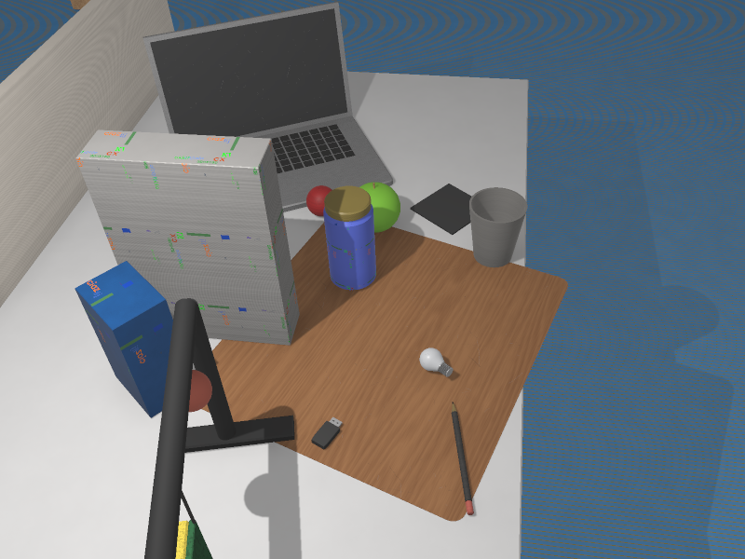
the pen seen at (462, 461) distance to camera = 32 inches
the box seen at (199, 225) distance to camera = 32 inches
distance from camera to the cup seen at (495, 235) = 39 inches
